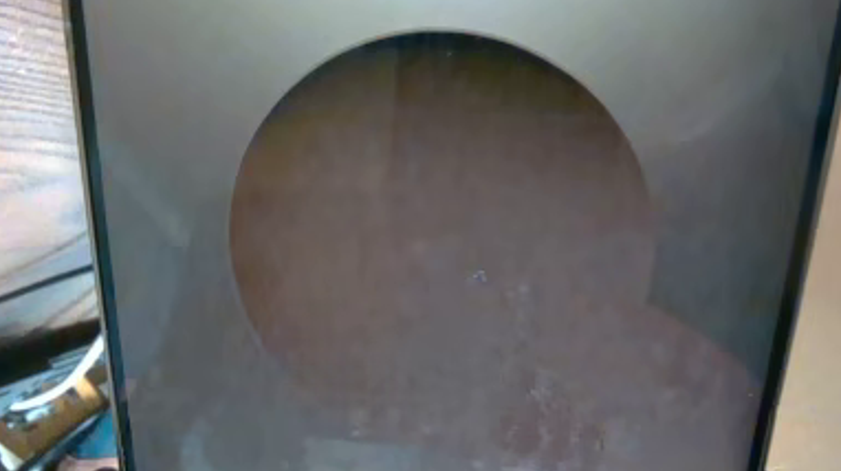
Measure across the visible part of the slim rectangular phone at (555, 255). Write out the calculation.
True span ~ 7.4 cm
Endpoints: (97, 255), (804, 255)
Span in the image = 804 - 97 = 707 px
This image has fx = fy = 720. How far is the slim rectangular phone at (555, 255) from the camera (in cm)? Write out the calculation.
Distance = focal length * true span / span in the image = 720 * 7.4 / 707 = 7.5 cm
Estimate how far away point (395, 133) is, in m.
0.072
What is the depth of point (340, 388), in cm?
7.9
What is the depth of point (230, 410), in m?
0.080
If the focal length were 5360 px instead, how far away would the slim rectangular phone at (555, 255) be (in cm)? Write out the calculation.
Distance = focal length * true span / span in the image = 5360 * 7.4 / 707 = 56.1 cm
